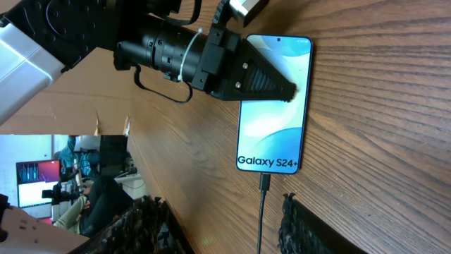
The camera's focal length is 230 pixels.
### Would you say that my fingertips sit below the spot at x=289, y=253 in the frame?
No.

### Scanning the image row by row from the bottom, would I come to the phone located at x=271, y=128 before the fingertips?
No.

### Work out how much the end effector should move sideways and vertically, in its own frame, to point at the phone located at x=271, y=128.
Right: 0.056 m, then down: 0.044 m.

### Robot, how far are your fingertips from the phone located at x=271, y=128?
Roughly 0.188 m.

